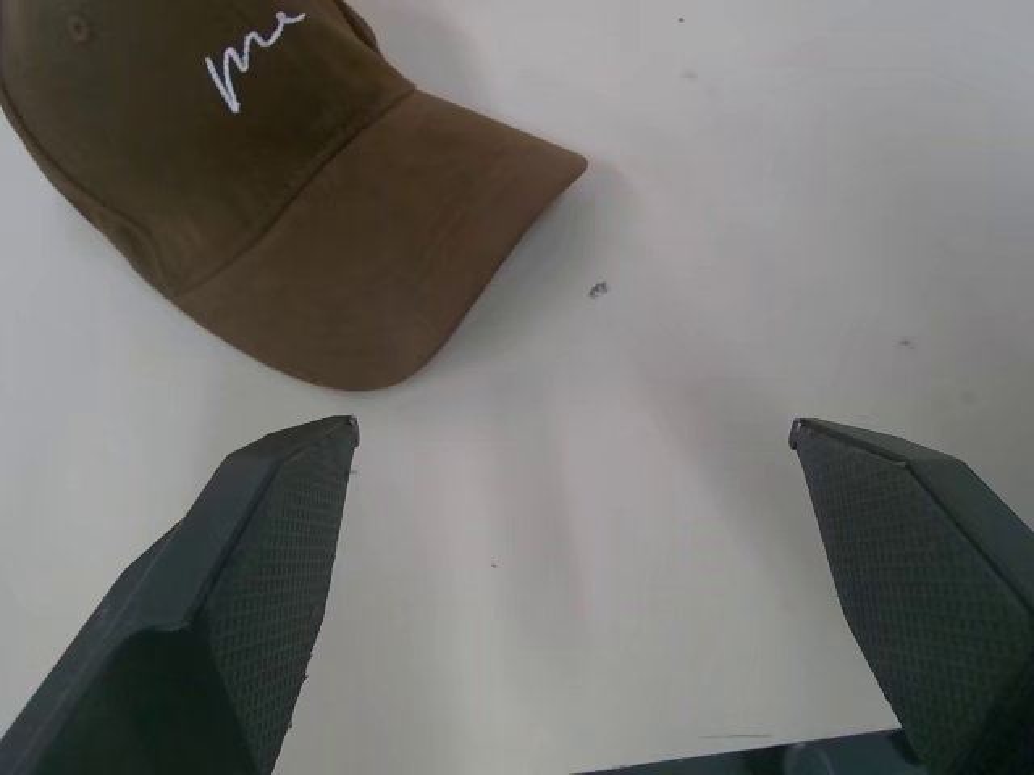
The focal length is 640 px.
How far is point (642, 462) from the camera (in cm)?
18.4
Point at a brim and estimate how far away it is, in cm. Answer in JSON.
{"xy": [367, 273], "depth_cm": 22.4}
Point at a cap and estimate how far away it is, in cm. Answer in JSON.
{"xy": [325, 210], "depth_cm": 23.1}
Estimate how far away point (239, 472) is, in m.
0.07
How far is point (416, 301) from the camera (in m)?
0.22
